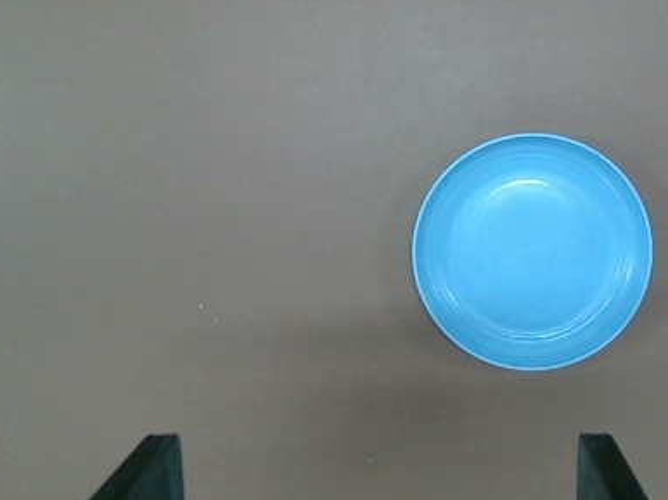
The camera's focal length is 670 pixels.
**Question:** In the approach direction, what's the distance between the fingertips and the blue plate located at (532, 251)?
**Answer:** Something like 406 mm.

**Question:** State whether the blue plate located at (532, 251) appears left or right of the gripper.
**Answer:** The answer is right.

